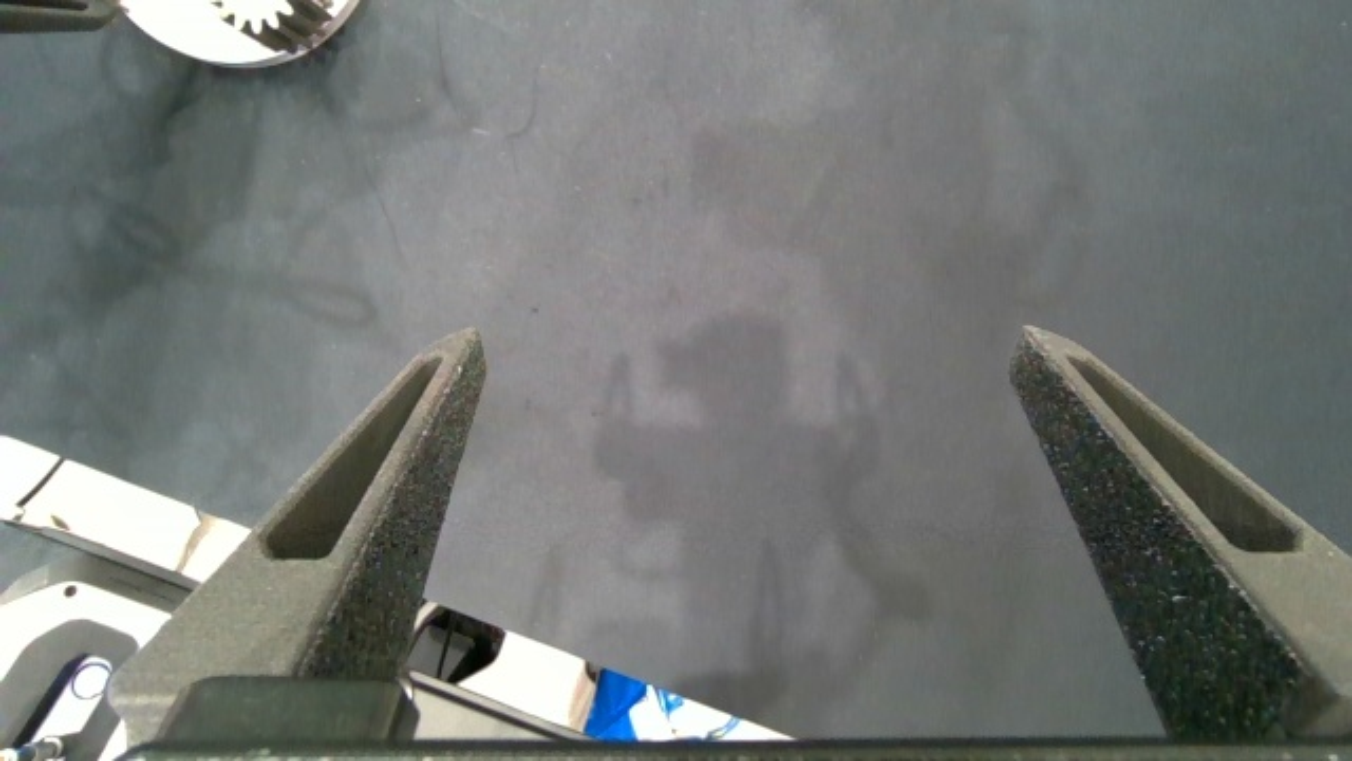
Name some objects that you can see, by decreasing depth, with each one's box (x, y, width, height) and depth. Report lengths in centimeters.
- black plastic object: [112, 330, 374, 414]; 7.2 cm
- black plastic object: [1012, 328, 340, 412]; 7.2 cm

